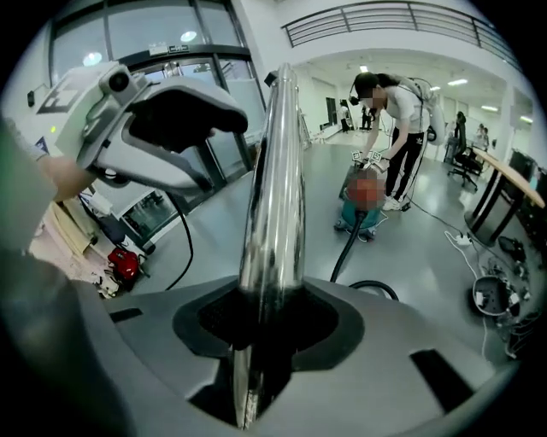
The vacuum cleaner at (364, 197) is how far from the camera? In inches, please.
About 30.6 in.

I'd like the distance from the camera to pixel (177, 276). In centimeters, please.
It's about 113.1 cm away.

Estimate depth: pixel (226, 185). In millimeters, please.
Somewhere near 2547 mm.

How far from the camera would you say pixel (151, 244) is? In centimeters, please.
I'd estimate 158.9 cm.

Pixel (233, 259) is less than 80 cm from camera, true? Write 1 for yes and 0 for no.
0

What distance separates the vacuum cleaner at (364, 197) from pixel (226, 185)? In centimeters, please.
Straight line: 239.2 cm.

